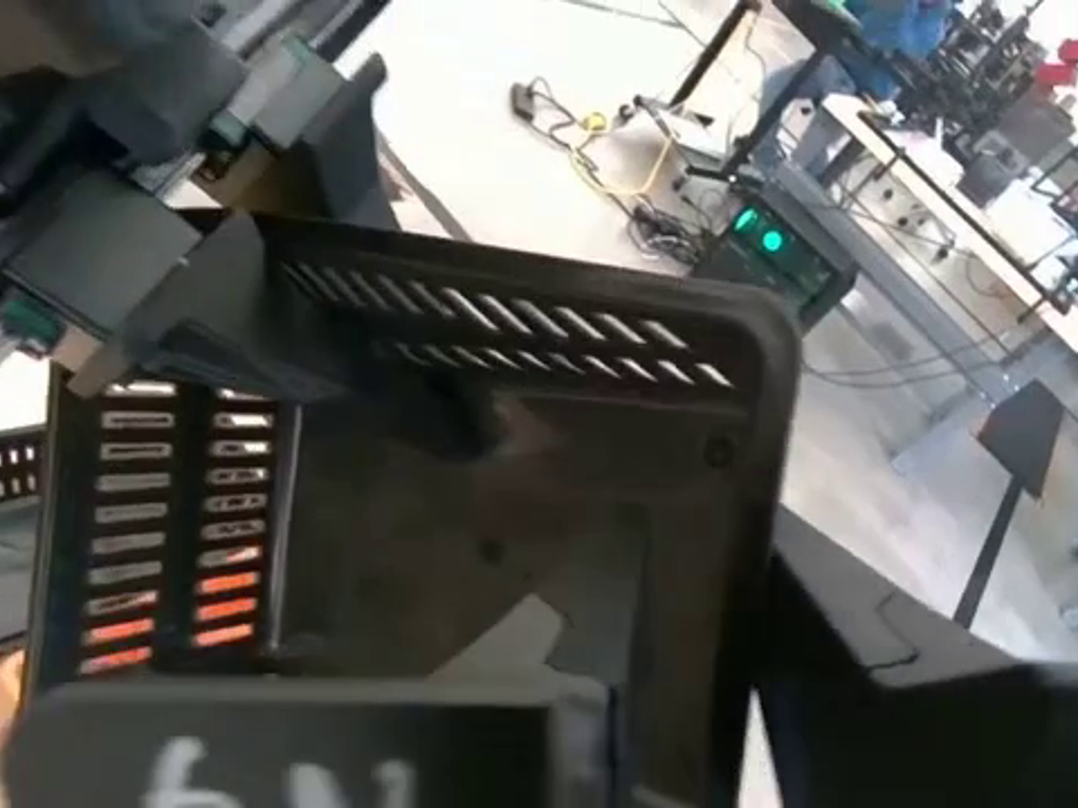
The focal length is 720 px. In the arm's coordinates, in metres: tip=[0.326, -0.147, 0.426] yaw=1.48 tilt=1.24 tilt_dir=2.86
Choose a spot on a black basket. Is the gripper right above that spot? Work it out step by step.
Black basket: pixel (326, 557)
Going straight down, the gripper lands at: (684, 529)
Gap right in the image ≈ -0.043 m
Gap up in the image ≈ 0.042 m, after correcting for the viewing angle (in raw pixels, the point is below the landing spot)
Image right, in the arm's axes = (cos(yaw), sin(yaw)) = (cos(1.48), sin(1.48)) = (0.091, 0.996)
Image up, in the arm's axes = (-sin(yaw), cos(yaw)) = (-0.996, 0.091)
Move = gap right × image right + gap up × image up = -0.043 × (0.091, 0.996) + 0.042 × (-0.996, 0.091) = (-0.046, -0.039) m
Goal = tip + move = (0.326, -0.147) + (-0.046, -0.039) = (0.280, -0.186) m
Distance to move = √((-0.046)² + (-0.039)²) = 0.060 m
Lined up (within 0.02 m)? 0.060 ≥ 0.02, so no
